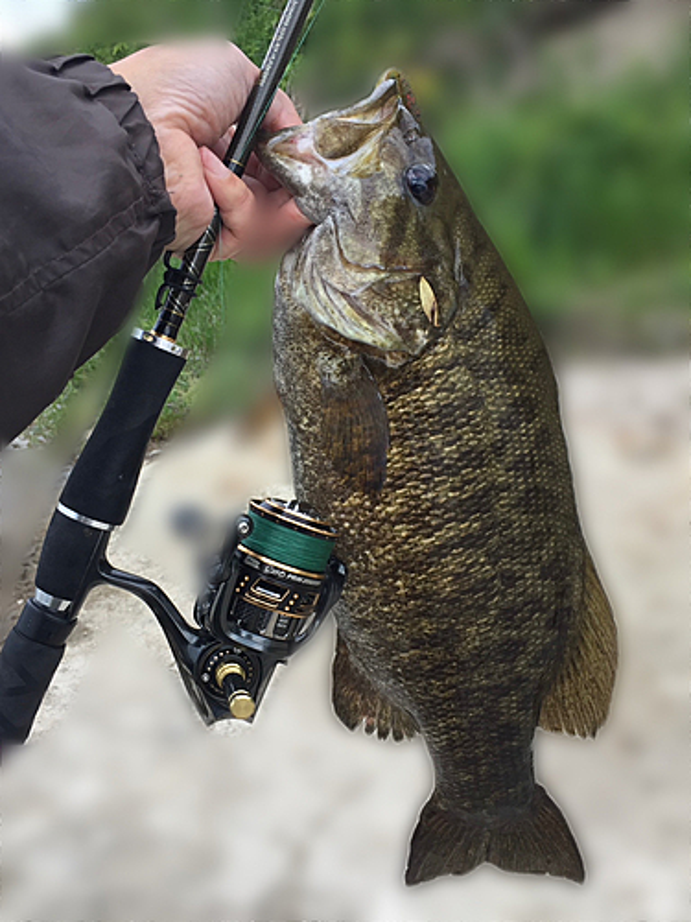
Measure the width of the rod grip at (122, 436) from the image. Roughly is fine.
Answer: That'd be about 3cm.
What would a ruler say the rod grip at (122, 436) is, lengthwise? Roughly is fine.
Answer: I make the rod grip at (122, 436) about 10cm.
